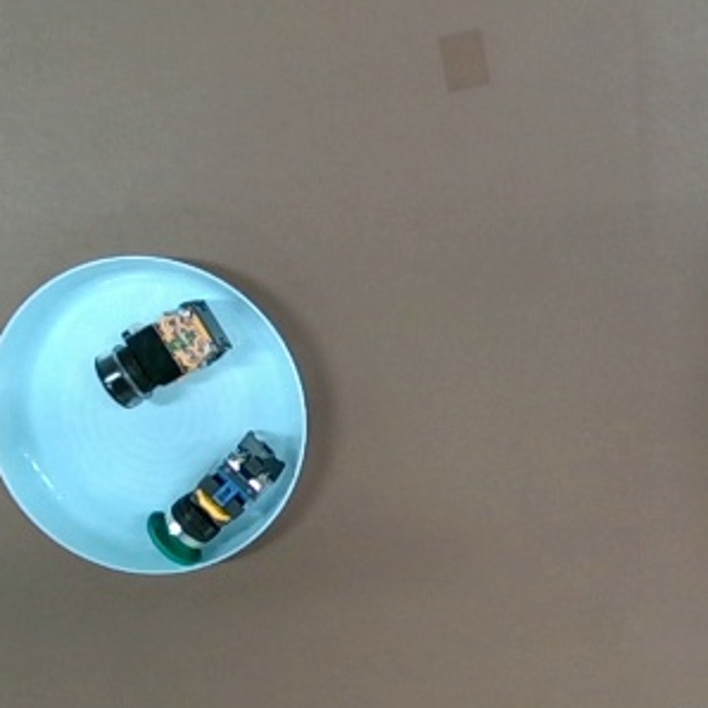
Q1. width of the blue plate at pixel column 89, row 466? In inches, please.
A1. About 7.4 inches

